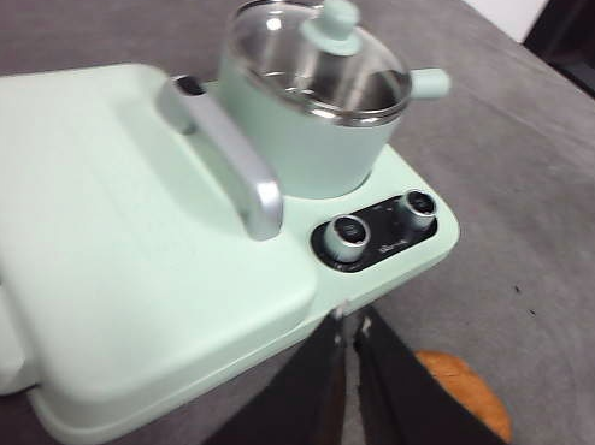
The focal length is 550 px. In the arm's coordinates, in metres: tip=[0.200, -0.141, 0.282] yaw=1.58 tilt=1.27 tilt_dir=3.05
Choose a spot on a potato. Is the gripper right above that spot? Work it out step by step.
Potato: pixel (475, 393)
Going straight down, the gripper lands: below the image
Offset right in the image ≈ 0.152 m
Offset up in the image ≈ 0.134 m
Image right, in the arm's axes = (cos(yaw), sin(yaw)) = (cos(1.58), sin(1.58)) = (-0.009, 1.000)
Image up, in the arm's axes = (-sin(yaw), cos(yaw)) = (-1.000, -0.009)
Move = offset right × image right + offset up × image up = 0.152 × (-0.009, 1.000) + 0.134 × (-1.000, -0.009) = (-0.135, 0.151) m
Goal = tip + move = (0.200, -0.141) + (-0.135, 0.151) = (0.065, 0.010) m
Length of the move = √((-0.135)² + 0.151²) = 0.203 m
Lined up (within 0.02 m)? 0.203 ≥ 0.02, so no
